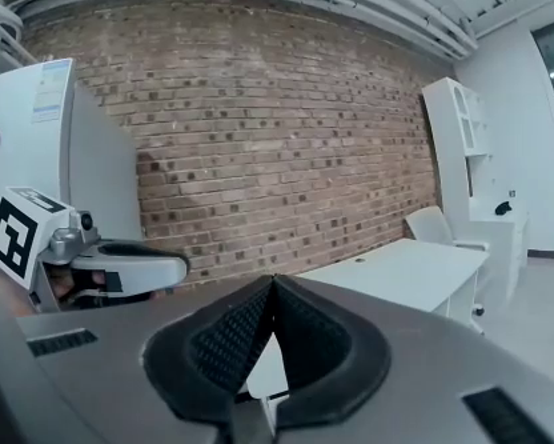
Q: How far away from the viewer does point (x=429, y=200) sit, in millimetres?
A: Point (x=429, y=200) has a depth from the camera of 1469 millimetres.
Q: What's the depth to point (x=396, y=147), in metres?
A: From where the picture was taken, point (x=396, y=147) is about 1.280 metres away.
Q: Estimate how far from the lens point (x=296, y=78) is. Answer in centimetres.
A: In this image, the depth of point (x=296, y=78) is roughly 96.5 centimetres.
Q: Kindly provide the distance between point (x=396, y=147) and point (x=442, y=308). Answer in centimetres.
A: The straight-line distance between point (x=396, y=147) and point (x=442, y=308) is 108.6 centimetres.
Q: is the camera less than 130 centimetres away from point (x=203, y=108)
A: yep
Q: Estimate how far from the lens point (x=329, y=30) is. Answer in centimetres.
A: The distance between the lens and point (x=329, y=30) is 99.5 centimetres.
